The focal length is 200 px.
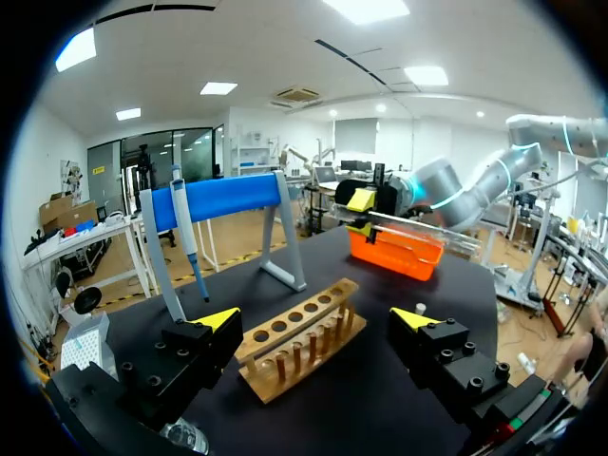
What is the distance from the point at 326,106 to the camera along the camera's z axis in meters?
4.086

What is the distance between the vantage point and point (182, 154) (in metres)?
4.377

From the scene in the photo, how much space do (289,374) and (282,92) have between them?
14.611ft

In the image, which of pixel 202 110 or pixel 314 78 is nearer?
pixel 314 78

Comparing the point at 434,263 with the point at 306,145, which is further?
the point at 306,145

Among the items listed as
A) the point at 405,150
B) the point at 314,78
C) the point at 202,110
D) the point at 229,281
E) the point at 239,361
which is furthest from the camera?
the point at 405,150

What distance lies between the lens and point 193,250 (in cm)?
27.2

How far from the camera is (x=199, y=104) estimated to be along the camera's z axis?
3.209 m

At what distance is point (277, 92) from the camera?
10.870 ft

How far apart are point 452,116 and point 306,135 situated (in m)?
4.084

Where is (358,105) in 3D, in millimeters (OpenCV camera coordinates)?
(1043, -3112, 3941)

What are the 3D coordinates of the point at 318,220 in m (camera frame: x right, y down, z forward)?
(0.055, -0.211, 2.496)

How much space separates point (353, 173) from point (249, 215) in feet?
10.879

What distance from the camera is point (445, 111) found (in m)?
3.077

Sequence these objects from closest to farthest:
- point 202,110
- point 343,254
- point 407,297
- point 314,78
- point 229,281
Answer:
point 407,297
point 229,281
point 343,254
point 314,78
point 202,110

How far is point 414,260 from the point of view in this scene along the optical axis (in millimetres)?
495

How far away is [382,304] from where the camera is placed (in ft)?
1.390

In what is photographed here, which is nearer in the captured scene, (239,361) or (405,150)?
(239,361)

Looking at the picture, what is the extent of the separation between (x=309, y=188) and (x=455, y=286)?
6.434 feet

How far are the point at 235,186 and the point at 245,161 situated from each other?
4.704 meters

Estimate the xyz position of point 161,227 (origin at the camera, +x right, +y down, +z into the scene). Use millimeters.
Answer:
(-246, -17, 258)

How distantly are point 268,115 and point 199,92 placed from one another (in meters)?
2.135

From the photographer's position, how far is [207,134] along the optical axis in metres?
4.689
